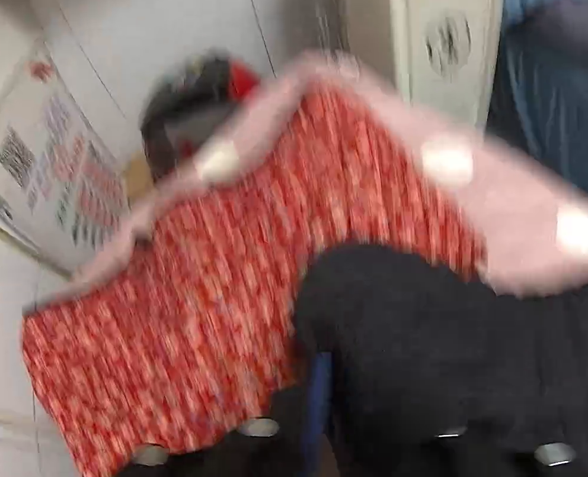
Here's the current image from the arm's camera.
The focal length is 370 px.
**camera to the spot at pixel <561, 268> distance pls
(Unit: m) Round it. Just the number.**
0.32

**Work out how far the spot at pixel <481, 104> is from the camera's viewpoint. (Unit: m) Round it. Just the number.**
0.93

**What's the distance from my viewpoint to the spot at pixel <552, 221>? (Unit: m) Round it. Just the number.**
0.36

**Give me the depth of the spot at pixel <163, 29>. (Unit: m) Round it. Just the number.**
1.02

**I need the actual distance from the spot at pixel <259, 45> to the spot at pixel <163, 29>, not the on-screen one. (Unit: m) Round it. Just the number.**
0.36

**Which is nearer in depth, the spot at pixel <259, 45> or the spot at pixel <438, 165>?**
spot at pixel <438, 165>

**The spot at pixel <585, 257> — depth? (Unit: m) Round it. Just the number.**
0.32

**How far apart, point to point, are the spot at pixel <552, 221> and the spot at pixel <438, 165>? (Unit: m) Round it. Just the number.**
0.16

